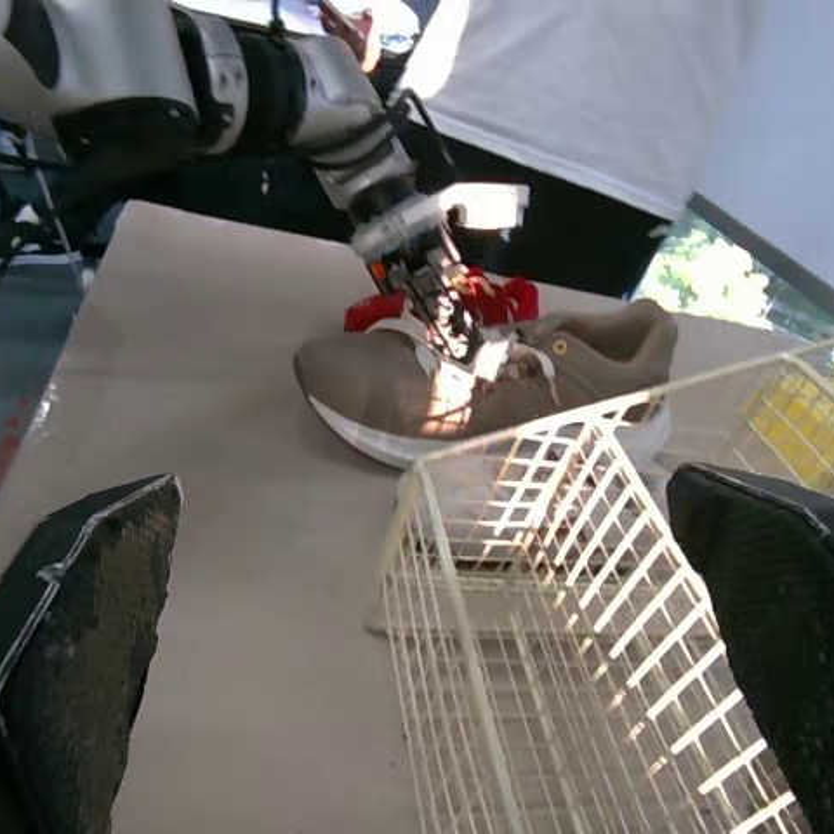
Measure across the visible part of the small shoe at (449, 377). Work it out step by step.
True size ≈ 22.9 cm
Edges: (319, 414), (671, 316)
Size in pixels = √((671 − 319)² + (414 − 316)²) = 365 px
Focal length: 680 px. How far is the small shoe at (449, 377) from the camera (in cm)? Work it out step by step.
Distance = focal length × true size / size in pixels = 680 × 22.9 / 365 = 42.7 cm
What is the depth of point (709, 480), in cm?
9.3
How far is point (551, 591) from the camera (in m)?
0.34
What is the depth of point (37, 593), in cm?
6.5
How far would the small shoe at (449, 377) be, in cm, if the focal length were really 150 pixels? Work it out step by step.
Distance = focal length × true size / size in pixels = 150 × 22.9 / 365 = 9.4 cm
